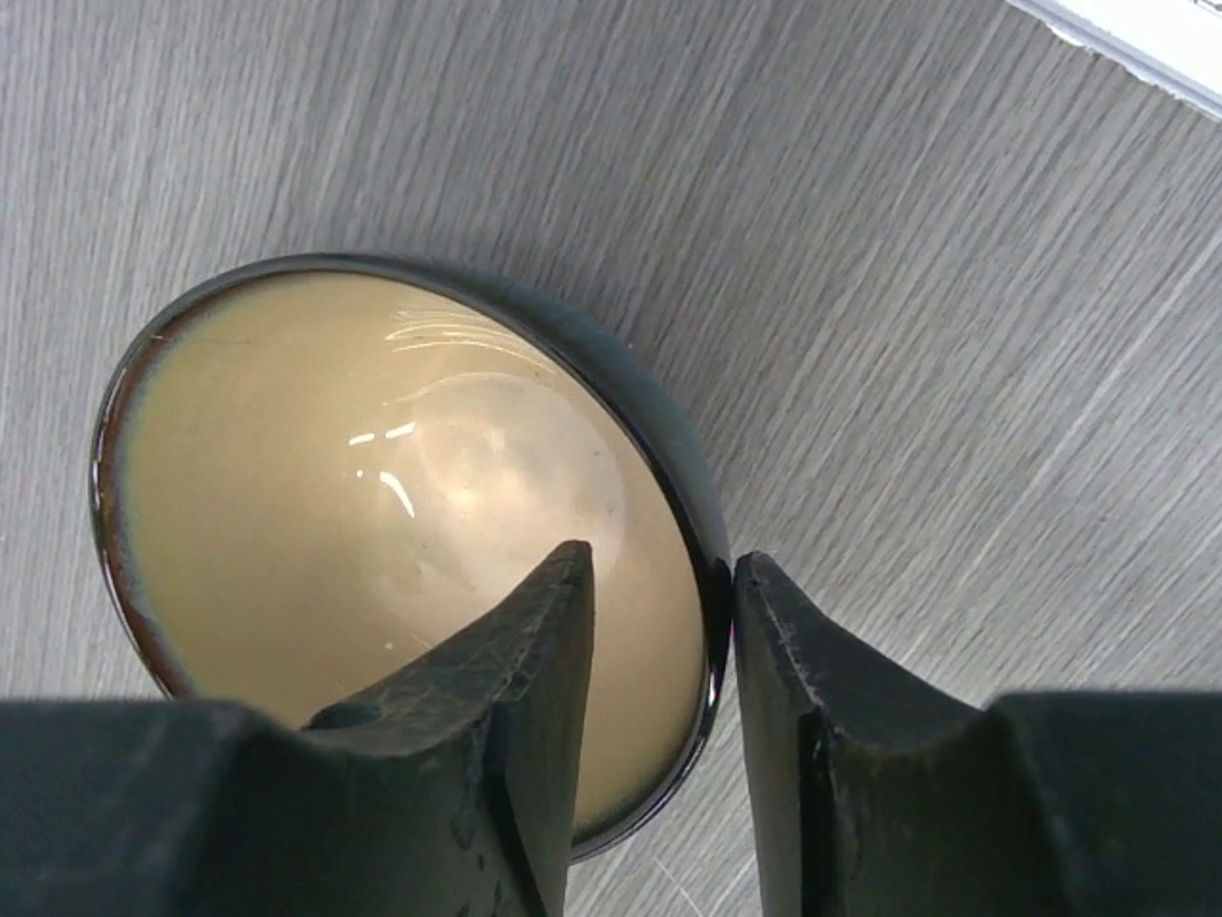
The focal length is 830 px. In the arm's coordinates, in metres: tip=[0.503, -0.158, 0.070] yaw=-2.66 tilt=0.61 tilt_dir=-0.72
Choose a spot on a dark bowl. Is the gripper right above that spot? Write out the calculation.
Dark bowl: at (394, 518)
Going straight down, the gripper lands at: (718, 479)
Offset right in the picture ≈ -0.069 m
Offset up in the picture ≈ -0.005 m
Picture right, in the arm's axes = (cos(yaw), sin(yaw)) = (cos(-2.66), sin(-2.66)) = (-0.886, -0.463)
Picture up, in the arm's axes = (-sin(yaw), cos(yaw)) = (0.463, -0.886)
Move = offset right × picture right + offset up × picture up = -0.069 × (-0.886, -0.463) + (-0.005) × (0.463, -0.886) = (0.059, 0.036) m
New position = tip + move = (0.503, -0.158) + (0.059, 0.036) = (0.562, -0.122) m
Length of the move = √(0.059² + 0.036²) = 0.069 m
Lined up (within 0.02 m)? 0.069 ≥ 0.02, so no
